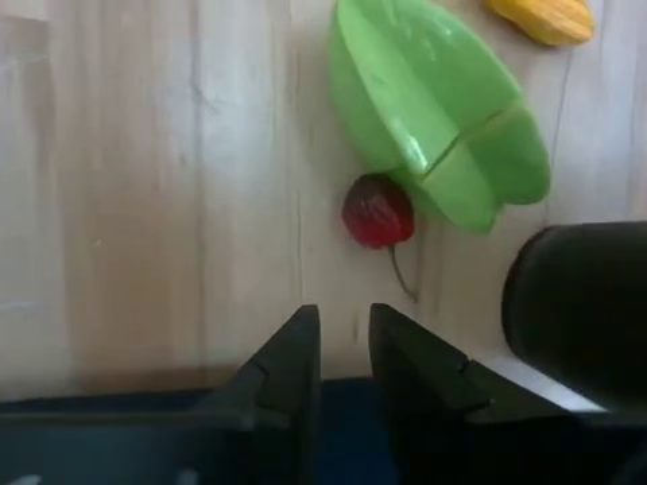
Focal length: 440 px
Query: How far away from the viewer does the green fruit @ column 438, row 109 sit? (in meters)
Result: 0.117 meters.
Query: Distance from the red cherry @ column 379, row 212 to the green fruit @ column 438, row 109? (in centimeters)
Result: 3.6 centimeters.
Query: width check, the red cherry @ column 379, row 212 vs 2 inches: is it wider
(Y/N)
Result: N.
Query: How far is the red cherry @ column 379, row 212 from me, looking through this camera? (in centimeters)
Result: 14.0 centimeters.
